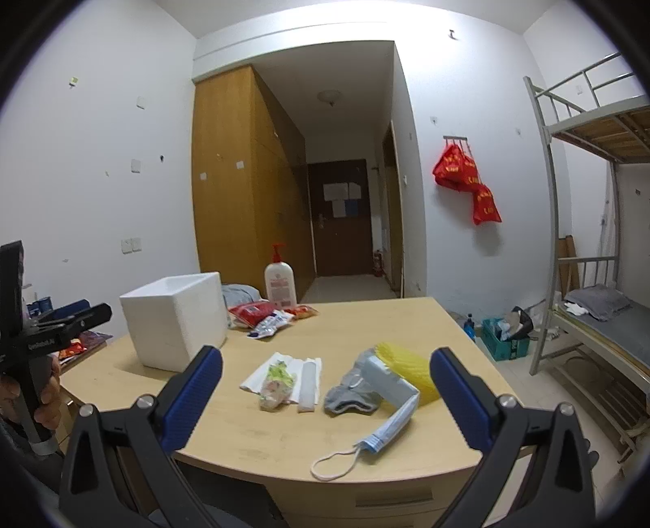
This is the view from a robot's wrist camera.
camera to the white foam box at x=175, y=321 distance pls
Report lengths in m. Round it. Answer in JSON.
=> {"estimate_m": 0.4}
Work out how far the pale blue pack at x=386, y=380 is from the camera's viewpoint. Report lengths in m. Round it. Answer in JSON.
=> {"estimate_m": 0.3}
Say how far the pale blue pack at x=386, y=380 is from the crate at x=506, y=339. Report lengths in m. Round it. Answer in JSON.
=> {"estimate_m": 1.7}
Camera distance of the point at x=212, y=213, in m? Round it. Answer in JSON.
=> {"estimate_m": 1.9}
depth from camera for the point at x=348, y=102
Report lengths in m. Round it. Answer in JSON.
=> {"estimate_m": 2.7}
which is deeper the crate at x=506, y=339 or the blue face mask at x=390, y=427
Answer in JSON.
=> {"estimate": "crate"}
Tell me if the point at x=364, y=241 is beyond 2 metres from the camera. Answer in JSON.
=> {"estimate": true}
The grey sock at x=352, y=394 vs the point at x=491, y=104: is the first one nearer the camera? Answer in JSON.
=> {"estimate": true}
